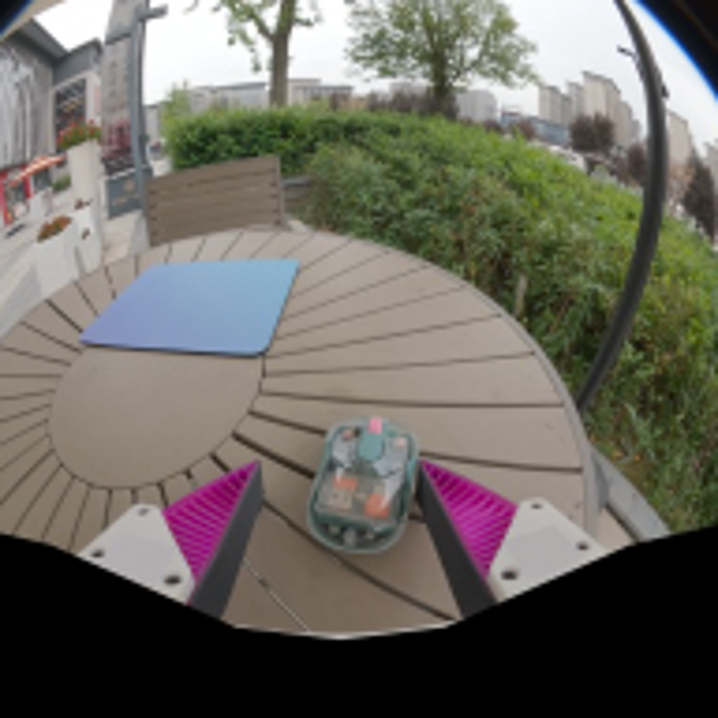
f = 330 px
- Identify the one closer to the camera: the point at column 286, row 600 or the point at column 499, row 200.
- the point at column 286, row 600
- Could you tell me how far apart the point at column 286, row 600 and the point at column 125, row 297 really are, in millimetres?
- 435mm
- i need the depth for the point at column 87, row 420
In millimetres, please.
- 216mm
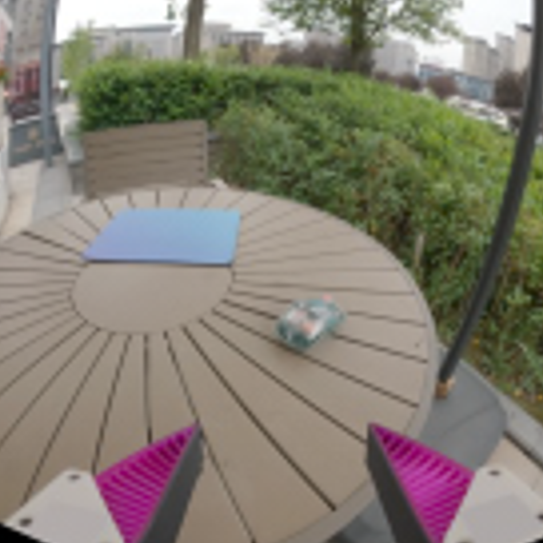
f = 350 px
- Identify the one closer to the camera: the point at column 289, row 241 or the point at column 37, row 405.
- the point at column 37, row 405
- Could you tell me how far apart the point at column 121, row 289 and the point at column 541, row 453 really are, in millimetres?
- 1534mm
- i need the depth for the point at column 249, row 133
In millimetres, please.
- 2763mm
